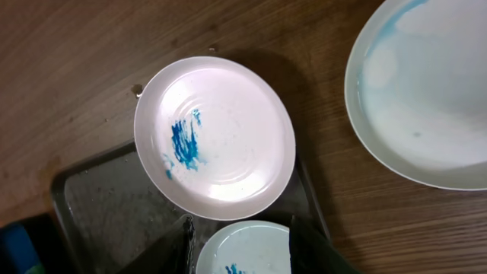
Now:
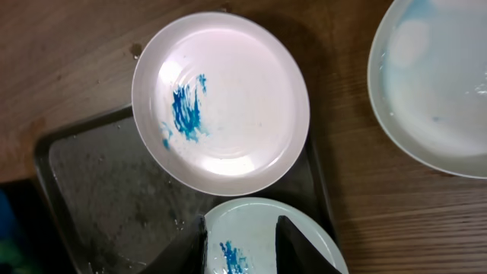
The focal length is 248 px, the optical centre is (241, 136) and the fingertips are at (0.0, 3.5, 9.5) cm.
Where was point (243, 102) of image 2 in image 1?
[235, 131]
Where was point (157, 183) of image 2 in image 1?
[163, 211]
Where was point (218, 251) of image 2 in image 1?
out of view
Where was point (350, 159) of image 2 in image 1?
[341, 178]
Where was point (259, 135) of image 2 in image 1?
[252, 160]
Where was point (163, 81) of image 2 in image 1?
[161, 117]
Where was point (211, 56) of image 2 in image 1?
[203, 92]
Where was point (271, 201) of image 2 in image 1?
[269, 223]
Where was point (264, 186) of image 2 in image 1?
[262, 209]
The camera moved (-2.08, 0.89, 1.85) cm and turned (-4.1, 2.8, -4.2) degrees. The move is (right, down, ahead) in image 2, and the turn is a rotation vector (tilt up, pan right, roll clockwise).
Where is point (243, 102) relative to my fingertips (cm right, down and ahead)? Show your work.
In image 1: (235, 131)
Lens distortion: small
Without the rotation = (235, 131) rotated by (4.1, -2.8, 4.2) degrees = (224, 112)
Parallax in x = 224 - 243 = -19 px
Pixels from centre = 224 - 241 = -17 px
Depth = (focal length × move right - pixels from centre × move ahead) / parallax = (248 × (-2.08) - (-17) × 1.85) / (-19) = (-515.84 - (-31.45)) / (-19) = -484.39 / (-19) = 25.5 cm
Right of the camera = (x - centre x) × depth / focal length = (243 - 241) × 25.5 / 248 = 0.2 cm
Down from the camera = (y - centre y) × depth / focal length = (102 - 136) × 25.5 / 248 = -3.5 cm
From the fingertips = (right, down, depth) - fingertips = (0.2, -3.5, 25.5) - (0.0, 3.5, 9.5) = (0.2, -7.0, 16.0) cm
If I closed now, would that point be between the fingertips? no
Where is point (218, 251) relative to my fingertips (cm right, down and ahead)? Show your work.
In image 1: out of view, so can't triangulate
Estimated depth ≈ 30.9 cm
Right of the camera ≈ -2.8 cm
Down from the camera ≈ 14.5 cm
From the fingertips = (right, down, depth) - fingertips = (-2.8, 14.5, 30.9) - (0.0, 3.5, 9.5) = (-2.8, 11.0, 21.4) cm
If I closed now, would that point be between the fingertips? no
